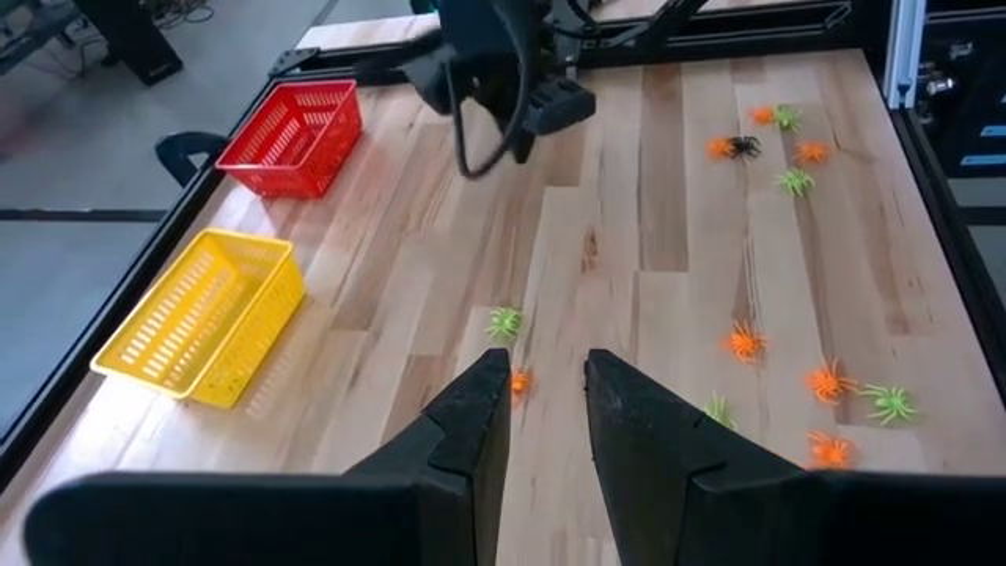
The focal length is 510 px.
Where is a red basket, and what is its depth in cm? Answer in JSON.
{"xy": [288, 150], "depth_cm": 63.1}
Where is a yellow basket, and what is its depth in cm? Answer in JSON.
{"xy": [190, 345], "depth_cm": 46.8}
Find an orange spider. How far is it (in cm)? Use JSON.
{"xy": [829, 448], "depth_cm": 31.8}
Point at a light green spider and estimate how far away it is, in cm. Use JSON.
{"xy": [892, 403], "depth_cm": 32.7}
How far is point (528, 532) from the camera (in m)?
0.32
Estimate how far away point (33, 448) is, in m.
0.44
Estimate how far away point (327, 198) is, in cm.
56.5
